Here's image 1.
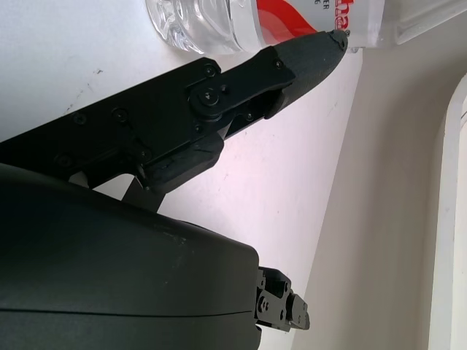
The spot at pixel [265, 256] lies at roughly 37.3 centimeters from the camera.
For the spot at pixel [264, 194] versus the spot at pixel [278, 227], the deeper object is the spot at pixel [278, 227].
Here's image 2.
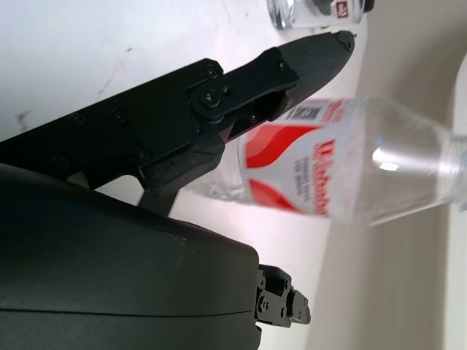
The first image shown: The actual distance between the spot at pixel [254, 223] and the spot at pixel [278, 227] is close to 8.0 centimeters.
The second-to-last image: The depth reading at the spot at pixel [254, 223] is 32.7 centimeters.
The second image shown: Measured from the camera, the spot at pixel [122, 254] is 6.2 centimeters away.
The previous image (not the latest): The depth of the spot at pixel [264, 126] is 31.5 centimeters.
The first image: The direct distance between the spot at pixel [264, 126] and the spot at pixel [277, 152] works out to 5.5 centimeters.
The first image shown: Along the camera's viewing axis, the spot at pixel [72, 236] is 5.4 centimeters out.
